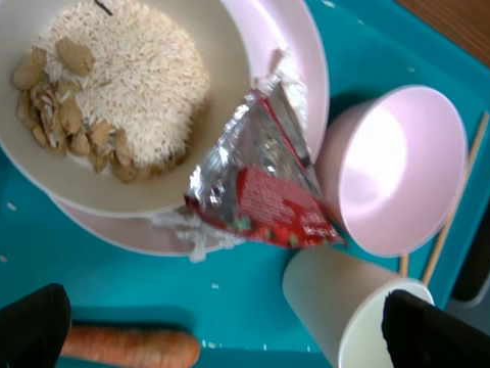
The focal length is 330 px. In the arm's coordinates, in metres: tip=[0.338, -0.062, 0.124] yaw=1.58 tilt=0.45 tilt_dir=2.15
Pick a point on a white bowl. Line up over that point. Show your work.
White bowl: pixel (94, 193)
Spot straight below the gripper: (148, 195)
Offset right in the image: about -0.032 m
Offset up in the image: about 0.013 m
Image right, in the arm's axes = (cos(yaw), sin(yaw)) = (cos(1.58), sin(1.58)) = (-0.009, 1.000)
Image up, in the arm's axes = (-sin(yaw), cos(yaw)) = (-1.000, -0.009)
Move = offset right * image right + offset up * image up = -0.032 * (-0.009, 1.000) + 0.013 * (-1.000, -0.009) = (-0.013, -0.032) m
Target = tip + move = (0.338, -0.062) + (-0.013, -0.032) = (0.325, -0.094) m
Distance to move = sqrt((-0.013)^2 + (-0.032)^2) = 0.035 m
Already lined up (within 0.02 m)? 0.035 >= 0.02, so no
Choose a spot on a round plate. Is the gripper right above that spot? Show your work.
Round plate: pixel (275, 24)
Spot straight below the gripper: (148, 195)
Offset right in the image: about 0.078 m
Offset up in the image: about 0.106 m
Image right, in the arm's axes = (cos(yaw), sin(yaw)) = (cos(1.58), sin(1.58)) = (-0.009, 1.000)
Image up, in the arm's axes = (-sin(yaw), cos(yaw)) = (-1.000, -0.009)
Move = offset right * image right + offset up * image up = 0.078 * (-0.009, 1.000) + 0.106 * (-1.000, -0.009) = (-0.107, 0.077) m
Target = tip + move = (0.338, -0.062) + (-0.107, 0.077) = (0.231, 0.015) m
Distance to move = sqrt((-0.107)^2 + 0.077^2) = 0.132 m
Lined up (within 0.02 m)? 0.132 >= 0.02, so no
